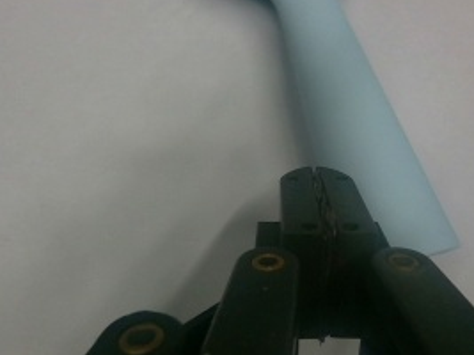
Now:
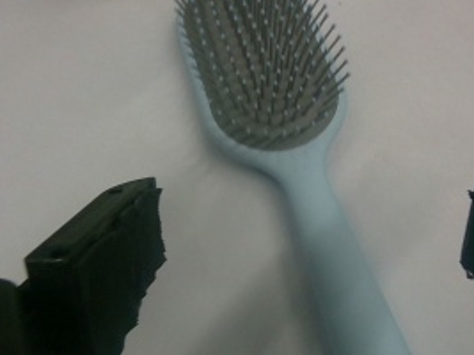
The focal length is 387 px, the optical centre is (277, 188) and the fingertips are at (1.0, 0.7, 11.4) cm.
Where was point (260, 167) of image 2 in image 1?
out of view
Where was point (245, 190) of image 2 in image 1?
[236, 21]
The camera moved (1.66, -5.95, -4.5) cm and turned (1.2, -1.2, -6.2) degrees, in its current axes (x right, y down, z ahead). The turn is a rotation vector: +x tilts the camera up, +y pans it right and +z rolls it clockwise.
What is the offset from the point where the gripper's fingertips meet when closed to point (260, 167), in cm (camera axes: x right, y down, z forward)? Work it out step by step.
Same point in image 1: out of view, so can't triangulate
Depth by eye ~ 18.0 cm
Right of the camera = (x - centre x) * depth / focal length = (260 - 277) * 18.0 / 387 = -0.8 cm
Down from the camera = (y - centre y) * depth / focal length = (167 - 188) * 18.0 / 387 = -1.0 cm
Offset = (right, down, depth) - fingertips = (-0.8, -1.0, 18.0) - (1.0, 0.7, 11.4) = (-1.8, -1.7, 6.6) cm
Between the fingers? no
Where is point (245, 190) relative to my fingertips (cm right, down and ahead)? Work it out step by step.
Same point in image 1: (236, 21)
Lens distortion: small
With the camera's turn undone = (236, 21) rotated by (-1.2, 1.2, 6.2) degrees = (262, 28)
Disparity in y = 28 - 190 = -162 px
Pixels from centre = 28 - 188 = -160 px
Depth = (focal length * move down - pixels from centre * move ahead) / disparity = (387 * (-5.95) - (-160) * (-4.5)) / (-162) = (-2302.65 - 720) / (-162) = -3022.65 / (-162) = 18.7 cm
Right of the camera = (x - centre x) * depth / focal length = (245 - 277) * 18.7 / 387 = -1.5 cm
Down from the camera = (y - centre y) * depth / focal length = (190 - 188) * 18.7 / 387 = 0.1 cm
Offset = (right, down, depth) - fingertips = (-1.5, 0.1, 18.7) - (1.0, 0.7, 11.4) = (-2.5, -0.6, 7.3) cm
Between the fingers? no
